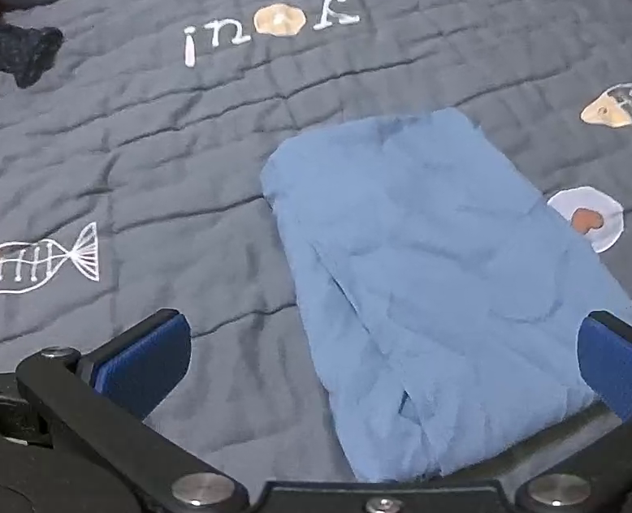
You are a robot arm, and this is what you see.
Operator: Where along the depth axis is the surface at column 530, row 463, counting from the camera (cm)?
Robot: 32.4
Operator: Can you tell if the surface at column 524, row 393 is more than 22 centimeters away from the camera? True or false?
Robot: True
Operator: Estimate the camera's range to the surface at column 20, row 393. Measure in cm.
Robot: 8.5
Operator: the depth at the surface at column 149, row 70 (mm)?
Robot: 577
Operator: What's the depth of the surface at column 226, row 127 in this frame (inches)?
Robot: 20.3
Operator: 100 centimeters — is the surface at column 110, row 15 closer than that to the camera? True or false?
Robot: True
